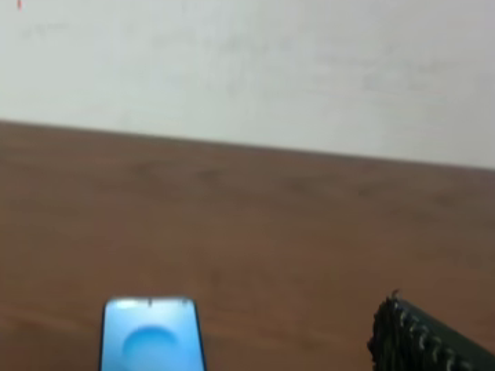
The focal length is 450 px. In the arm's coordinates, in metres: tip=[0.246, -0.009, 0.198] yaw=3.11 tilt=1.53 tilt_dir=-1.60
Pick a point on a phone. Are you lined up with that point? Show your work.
Phone: pixel (152, 366)
Where the gripper would land, going straight down: below the image
Offset right in the image ≈ 0.000 m
Offset up in the image ≈ 0.143 m
Image right, in the arm's axes = (cos(yaw), sin(yaw)) = (cos(3.11), sin(3.11)) = (-1.000, 0.032)
Image up, in the arm's axes = (-sin(yaw), cos(yaw)) = (-0.032, -1.000)
Move = offset right * image right + offset up * image up = 0.000 * (-1.000, 0.032) + 0.143 * (-0.032, -1.000) = (-0.005, -0.143) m
Target = tip + move = (0.246, -0.009) + (-0.005, -0.143) = (0.241, -0.152) m
Distance to move = sqrt((-0.005)^2 + (-0.143)^2) = 0.143 m
Lined up (within 0.02 m)? 0.143 >= 0.02, so no
